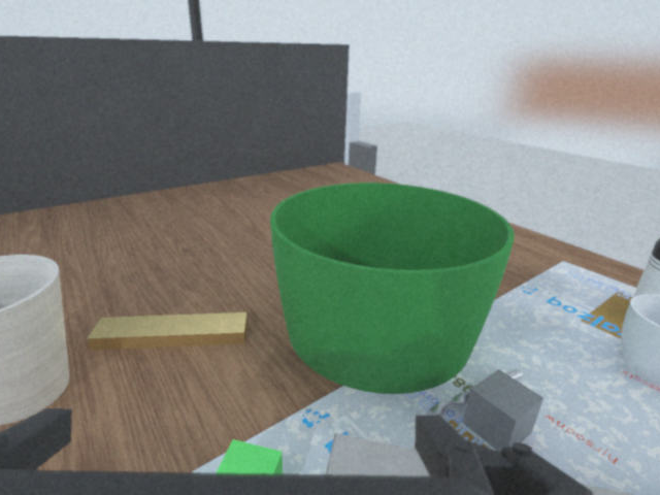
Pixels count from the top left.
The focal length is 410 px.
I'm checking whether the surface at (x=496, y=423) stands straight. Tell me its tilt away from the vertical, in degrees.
0°
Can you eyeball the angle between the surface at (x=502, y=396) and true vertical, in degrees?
90°
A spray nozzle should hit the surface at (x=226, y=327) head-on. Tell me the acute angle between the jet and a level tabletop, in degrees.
89°
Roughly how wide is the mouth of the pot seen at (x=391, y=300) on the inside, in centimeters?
15.7 cm
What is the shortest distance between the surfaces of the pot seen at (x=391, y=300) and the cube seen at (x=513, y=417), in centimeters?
2.3 cm
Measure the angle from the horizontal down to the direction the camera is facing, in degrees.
26°
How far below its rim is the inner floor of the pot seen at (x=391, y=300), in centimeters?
9.0 cm
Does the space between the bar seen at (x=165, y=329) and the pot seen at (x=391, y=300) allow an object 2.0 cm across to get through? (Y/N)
Y
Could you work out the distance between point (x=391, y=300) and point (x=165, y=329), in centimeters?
17.9 cm
